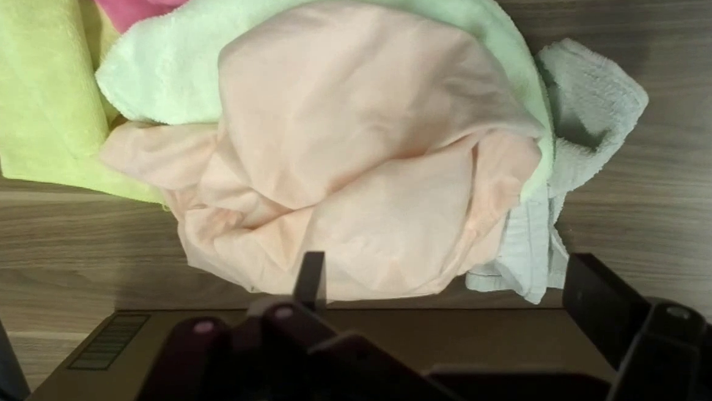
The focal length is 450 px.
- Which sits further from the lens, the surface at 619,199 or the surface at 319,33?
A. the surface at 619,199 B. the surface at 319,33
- A
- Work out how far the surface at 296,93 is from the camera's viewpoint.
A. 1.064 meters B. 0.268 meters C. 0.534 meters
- B
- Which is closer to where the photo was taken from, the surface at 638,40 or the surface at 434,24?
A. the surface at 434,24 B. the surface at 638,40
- A
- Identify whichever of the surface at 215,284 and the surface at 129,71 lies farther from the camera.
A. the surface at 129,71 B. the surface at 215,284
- B
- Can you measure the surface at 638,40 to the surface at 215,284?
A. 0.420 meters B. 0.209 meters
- A
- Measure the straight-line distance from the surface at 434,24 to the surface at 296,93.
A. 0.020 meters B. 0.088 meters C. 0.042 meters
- B
